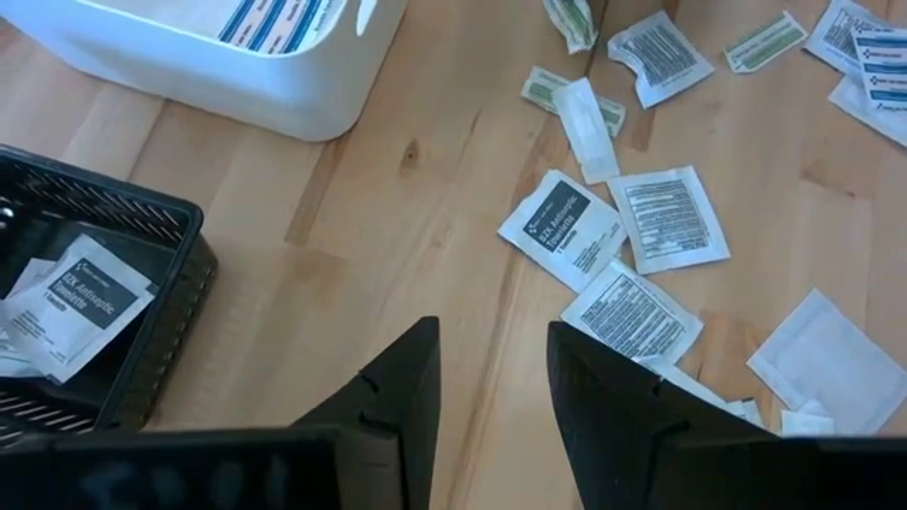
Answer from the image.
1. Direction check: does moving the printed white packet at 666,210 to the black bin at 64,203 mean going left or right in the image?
Left
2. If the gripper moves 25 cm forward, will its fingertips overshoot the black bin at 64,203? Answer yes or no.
Yes
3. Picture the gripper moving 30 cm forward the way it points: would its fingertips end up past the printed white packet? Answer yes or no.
Yes
